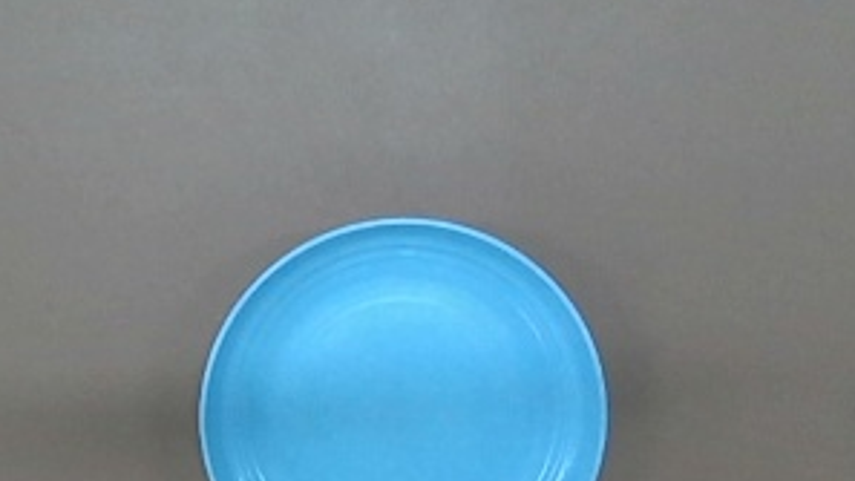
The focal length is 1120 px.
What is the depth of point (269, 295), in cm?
53.9
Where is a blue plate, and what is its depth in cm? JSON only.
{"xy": [401, 401], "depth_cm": 56.1}
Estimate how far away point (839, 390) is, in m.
0.564
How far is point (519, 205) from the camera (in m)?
0.547
